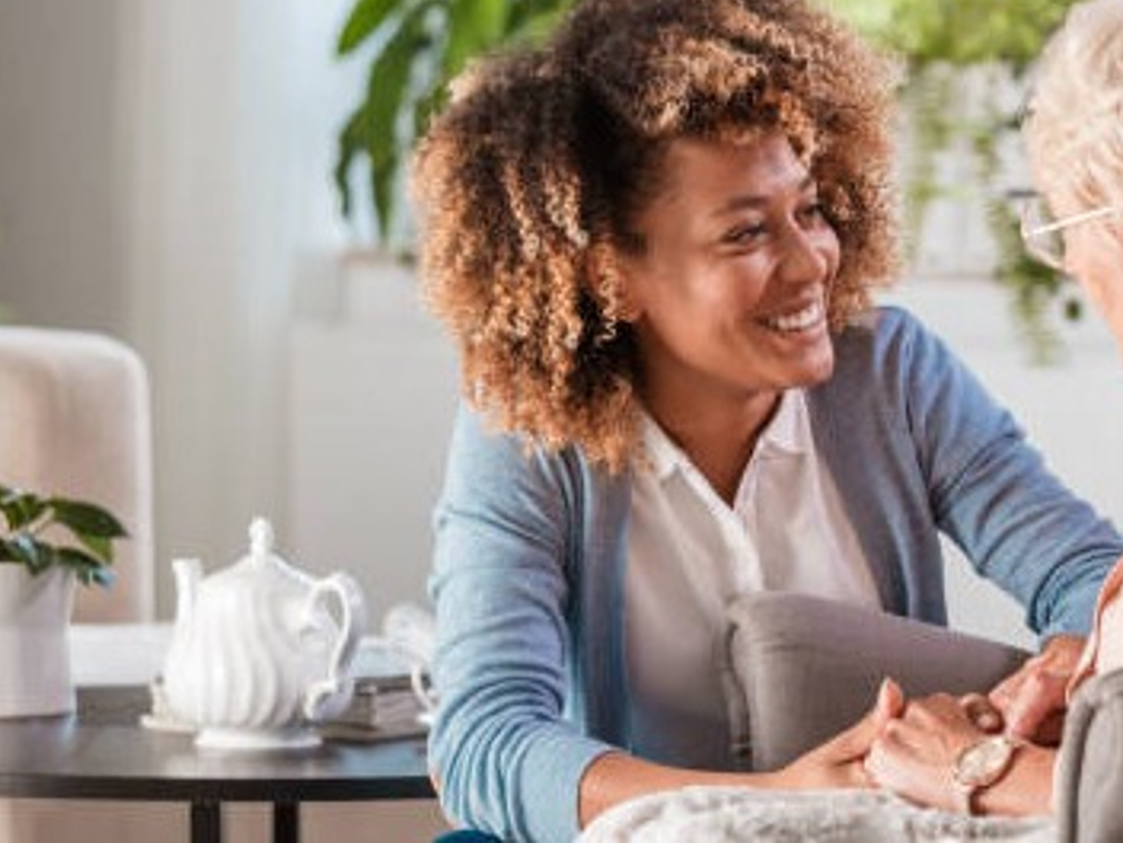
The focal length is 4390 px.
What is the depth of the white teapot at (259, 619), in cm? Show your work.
Opposite edges: (259, 516), (259, 751)
True size ≈ 18.9 cm
Size in pixels = 751 − 516 = 235 px
Distance = focal length × true size / size in pixels = 4390 × 18.9 / 235 = 353.1 cm
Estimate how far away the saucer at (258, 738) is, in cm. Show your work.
Opposite edges: (194, 740), (322, 740)
True size ≈ 10.2 cm
Size in pixels = 322 − 194 = 128 px
Distance = focal length × true size / size in pixels = 4390 × 10.2 / 128 = 349.8 cm
